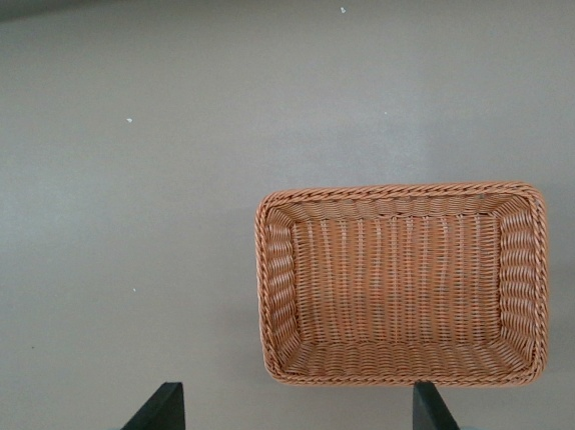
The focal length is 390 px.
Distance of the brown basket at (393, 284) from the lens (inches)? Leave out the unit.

20.4

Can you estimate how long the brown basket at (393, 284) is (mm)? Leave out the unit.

337

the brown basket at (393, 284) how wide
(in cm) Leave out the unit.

23.9

